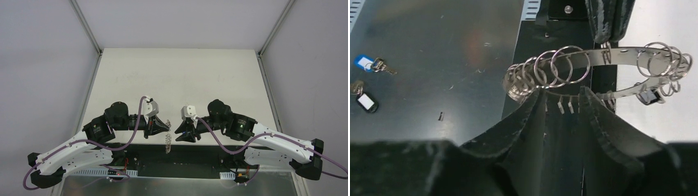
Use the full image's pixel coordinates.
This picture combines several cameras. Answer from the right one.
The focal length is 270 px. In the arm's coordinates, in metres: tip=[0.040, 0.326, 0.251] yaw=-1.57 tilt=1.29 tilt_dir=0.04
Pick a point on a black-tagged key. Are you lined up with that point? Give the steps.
Black-tagged key: at (366, 102)
Going straight down, the gripper lands at: (588, 141)
Error right in the picture: about -0.361 m
Error up in the picture: about 0.067 m
Picture right, in the arm's axes = (cos(yaw), sin(yaw)) = (cos(-1.57), sin(-1.57)) = (0.001, -1.000)
Picture up, in the arm's axes = (-sin(yaw), cos(yaw)) = (1.000, 0.001)
Move = error right * picture right + error up * picture up = -0.361 * (0.001, -1.000) + 0.067 * (1.000, 0.001) = (0.067, 0.361) m
Goal = tip + move = (0.040, 0.326) + (0.067, 0.361) = (0.107, 0.687) m
Length of the move = sqrt(0.067^2 + 0.361^2) = 0.367 m
Lined up (within 0.02 m)? 0.367 >= 0.02, so no
